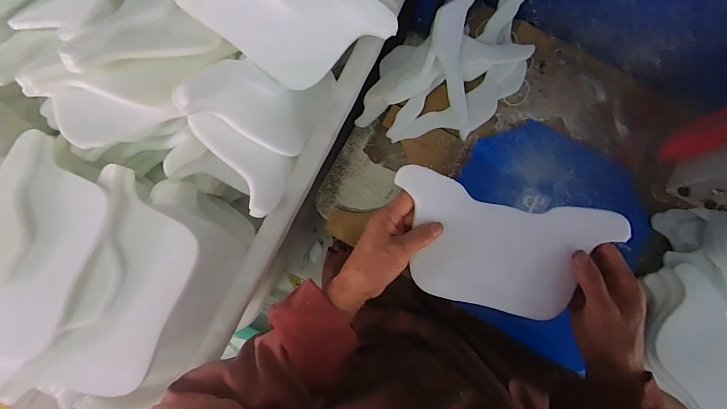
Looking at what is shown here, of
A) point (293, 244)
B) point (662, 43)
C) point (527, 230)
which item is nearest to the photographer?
point (527, 230)

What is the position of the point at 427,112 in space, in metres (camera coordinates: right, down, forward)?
(0.103, -0.147, 0.572)

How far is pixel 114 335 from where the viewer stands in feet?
1.22

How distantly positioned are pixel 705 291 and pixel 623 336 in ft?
0.86

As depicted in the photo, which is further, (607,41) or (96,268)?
(607,41)

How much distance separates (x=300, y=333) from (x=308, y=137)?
0.23 meters

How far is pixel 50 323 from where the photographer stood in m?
0.36

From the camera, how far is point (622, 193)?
0.55 meters

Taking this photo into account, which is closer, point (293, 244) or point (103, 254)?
point (103, 254)

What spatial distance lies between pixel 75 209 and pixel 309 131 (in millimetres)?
265

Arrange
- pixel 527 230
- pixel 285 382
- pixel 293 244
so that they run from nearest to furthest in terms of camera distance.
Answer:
pixel 285 382, pixel 527 230, pixel 293 244

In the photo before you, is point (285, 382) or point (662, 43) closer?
point (285, 382)

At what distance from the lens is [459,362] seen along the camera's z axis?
1.731 ft

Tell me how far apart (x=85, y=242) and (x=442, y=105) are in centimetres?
49.5

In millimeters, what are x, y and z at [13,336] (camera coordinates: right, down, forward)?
(-354, 133, 361)

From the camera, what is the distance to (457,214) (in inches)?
15.94

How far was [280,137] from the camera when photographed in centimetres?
43.4

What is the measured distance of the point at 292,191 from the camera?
435 mm

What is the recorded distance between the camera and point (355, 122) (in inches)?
22.65

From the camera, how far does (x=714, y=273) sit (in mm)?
511

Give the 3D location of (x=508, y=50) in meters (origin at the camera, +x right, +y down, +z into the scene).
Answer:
(0.231, -0.246, 0.571)

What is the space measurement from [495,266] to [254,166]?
0.30 metres

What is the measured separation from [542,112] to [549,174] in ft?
0.36
